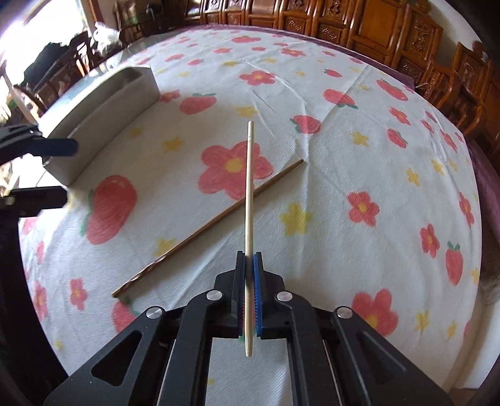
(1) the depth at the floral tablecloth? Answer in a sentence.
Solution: It's roughly 5.7 in from the lens.
